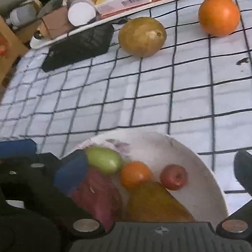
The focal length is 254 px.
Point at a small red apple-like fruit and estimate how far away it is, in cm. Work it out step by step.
Position in the image: (174, 176)
Edge pixels: (159, 177), (188, 177)
Size in pixels = 188 - 159 = 29 px
Actual size ≈ 2.3 cm
Depth = focal length * actual size / size in pixels = 254 * 2.3 / 29 = 20.1 cm
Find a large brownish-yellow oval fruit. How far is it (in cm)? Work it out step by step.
Position in the image: (143, 36)
Edge pixels: (123, 24), (161, 48)
Size in pixels = sqrt((161 - 123)^2 + (48 - 24)^2) = 45 px
Actual size ≈ 5.8 cm
Depth = focal length * actual size / size in pixels = 254 * 5.8 / 45 = 32.7 cm
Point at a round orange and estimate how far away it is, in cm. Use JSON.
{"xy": [219, 15], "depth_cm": 28.2}
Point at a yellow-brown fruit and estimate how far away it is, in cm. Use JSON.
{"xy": [154, 202], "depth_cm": 17.7}
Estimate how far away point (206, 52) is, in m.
0.30
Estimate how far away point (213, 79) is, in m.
0.28
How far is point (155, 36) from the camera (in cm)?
31.1
